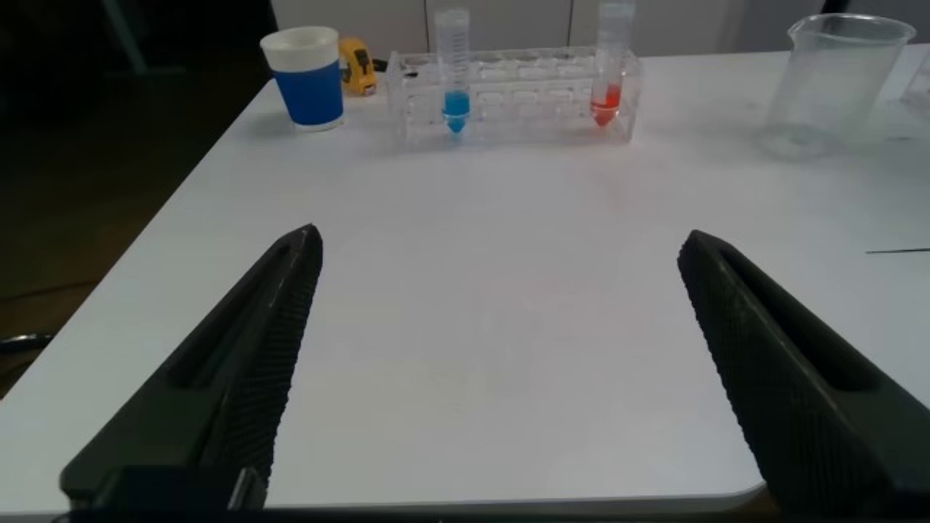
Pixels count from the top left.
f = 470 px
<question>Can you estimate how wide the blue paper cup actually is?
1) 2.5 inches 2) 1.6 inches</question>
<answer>1)</answer>
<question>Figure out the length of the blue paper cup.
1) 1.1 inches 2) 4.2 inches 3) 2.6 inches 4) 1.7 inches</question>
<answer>2)</answer>
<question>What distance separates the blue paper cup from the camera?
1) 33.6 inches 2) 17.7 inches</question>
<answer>2)</answer>
